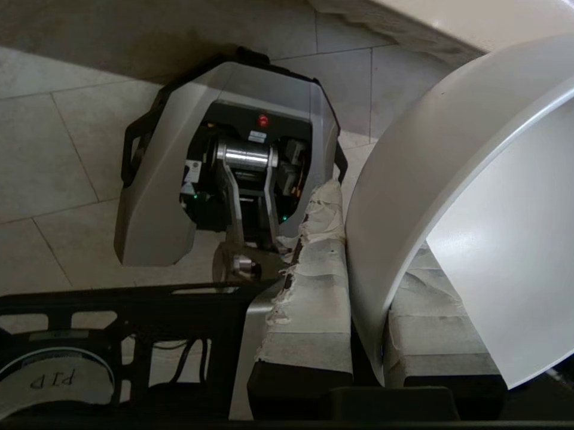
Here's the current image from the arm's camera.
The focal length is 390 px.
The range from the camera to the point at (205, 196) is 1153mm.
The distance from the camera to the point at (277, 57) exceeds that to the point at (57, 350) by 808mm.
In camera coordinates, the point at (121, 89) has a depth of 1066mm.
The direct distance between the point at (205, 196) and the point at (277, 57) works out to 451mm.
